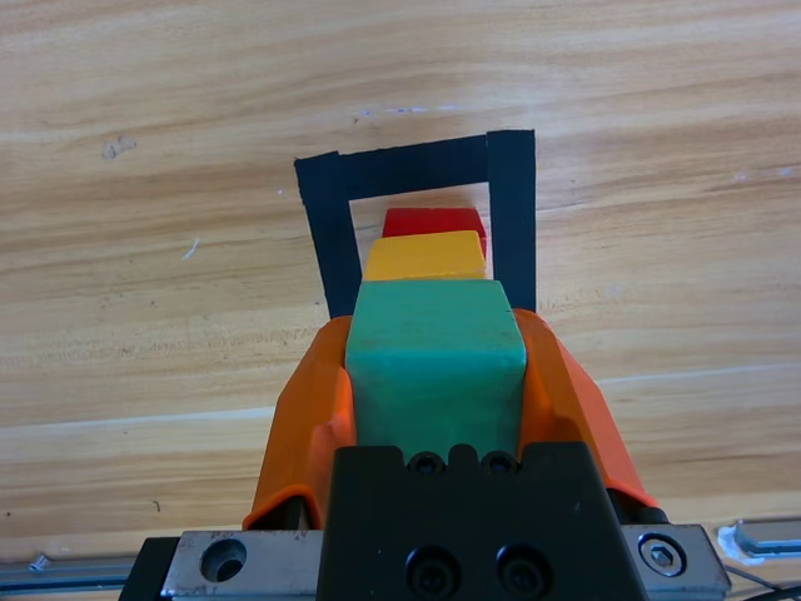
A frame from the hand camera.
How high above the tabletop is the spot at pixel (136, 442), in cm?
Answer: Measured up from the tabletop, the spot at pixel (136, 442) is at 0.0 cm.
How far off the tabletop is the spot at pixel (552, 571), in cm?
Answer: Measured up from the tabletop, the spot at pixel (552, 571) is at 17.8 cm.
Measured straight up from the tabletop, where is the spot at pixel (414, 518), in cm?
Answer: Measured up from the tabletop, the spot at pixel (414, 518) is at 17.1 cm.
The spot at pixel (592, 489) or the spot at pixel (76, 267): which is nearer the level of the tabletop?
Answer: The one that's lower is the spot at pixel (76, 267).
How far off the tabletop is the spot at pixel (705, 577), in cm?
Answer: Measured up from the tabletop, the spot at pixel (705, 577) is at 17.4 cm.
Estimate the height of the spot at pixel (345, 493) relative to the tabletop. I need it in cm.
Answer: Relative to the tabletop, the height of the spot at pixel (345, 493) is 16.7 cm.
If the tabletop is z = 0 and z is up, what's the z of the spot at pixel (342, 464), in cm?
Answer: The spot at pixel (342, 464) is 16.2 cm above the tabletop.
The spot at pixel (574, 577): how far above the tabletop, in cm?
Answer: Relative to the tabletop, the height of the spot at pixel (574, 577) is 17.9 cm.
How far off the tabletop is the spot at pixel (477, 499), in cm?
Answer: Measured up from the tabletop, the spot at pixel (477, 499) is at 16.8 cm.
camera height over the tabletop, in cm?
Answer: The camera is 21.7 cm above the tabletop.
